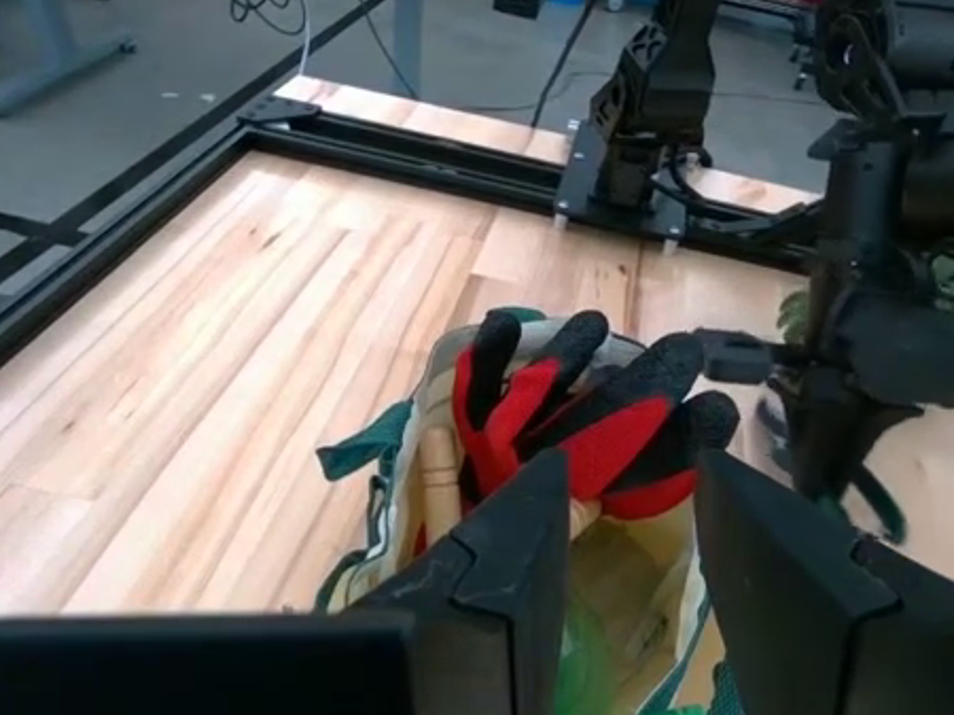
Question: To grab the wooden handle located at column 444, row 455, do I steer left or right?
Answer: Left

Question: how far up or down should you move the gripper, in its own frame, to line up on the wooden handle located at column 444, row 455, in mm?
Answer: Down by 63 millimetres

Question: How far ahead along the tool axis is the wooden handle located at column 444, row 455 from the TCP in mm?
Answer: 134 millimetres

